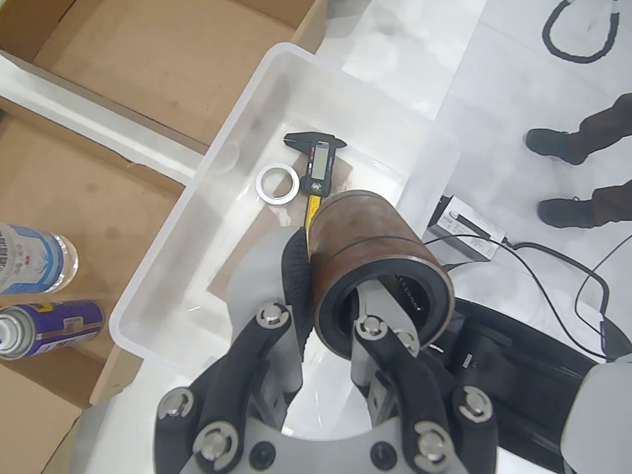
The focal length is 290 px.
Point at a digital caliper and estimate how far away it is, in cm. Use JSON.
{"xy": [320, 165], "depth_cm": 33.0}
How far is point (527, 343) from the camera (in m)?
0.75
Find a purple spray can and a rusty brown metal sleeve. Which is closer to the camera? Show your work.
Purple spray can: at (41, 328), depth ~ 22.3 cm
Rusty brown metal sleeve: at (363, 245), depth ~ 11.1 cm
Depths: 11.1 < 22.3
Answer: rusty brown metal sleeve
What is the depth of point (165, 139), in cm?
33.5
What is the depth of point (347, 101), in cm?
28.9
